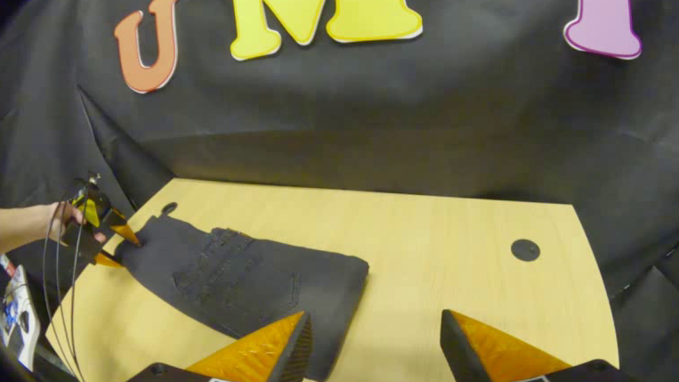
- sensor-to-jeans near (249, 278) distance: 42cm
- the counter near (425, 230) observed depth: 52cm
- the jeans near (249, 278) / the small round black grommet near (526, 249) distance: 48cm
